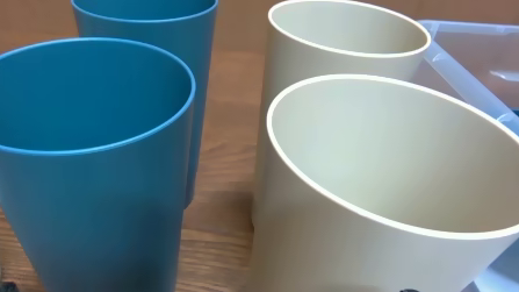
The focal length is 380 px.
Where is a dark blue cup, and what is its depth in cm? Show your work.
Pixel: (71, 109)
Opposite edges: (41, 43), (175, 283)
Size in pixels = √((175 - 41)² + (283 - 43)²) = 275 px
Actual size ≈ 13.5 cm
Depth = focal length × actual size / size in pixels = 380 × 13.5 / 275 = 18.7 cm
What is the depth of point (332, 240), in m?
0.111
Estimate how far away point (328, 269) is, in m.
0.120
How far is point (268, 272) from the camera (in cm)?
14.9
